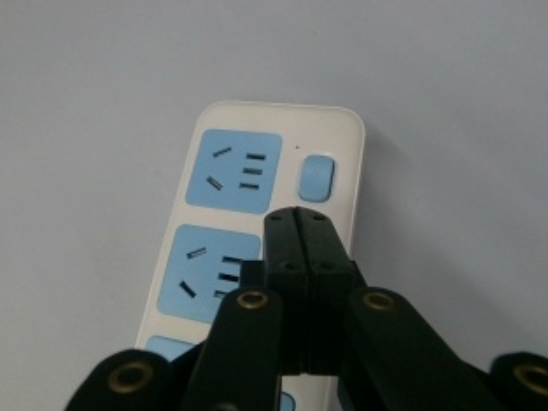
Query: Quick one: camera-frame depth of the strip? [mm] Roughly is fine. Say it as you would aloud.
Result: one hundred forty-nine millimetres
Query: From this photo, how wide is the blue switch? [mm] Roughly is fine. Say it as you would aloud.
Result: eleven millimetres
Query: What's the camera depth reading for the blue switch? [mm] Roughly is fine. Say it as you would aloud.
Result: one hundred forty-three millimetres
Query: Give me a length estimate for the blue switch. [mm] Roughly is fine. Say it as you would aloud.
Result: eighteen millimetres
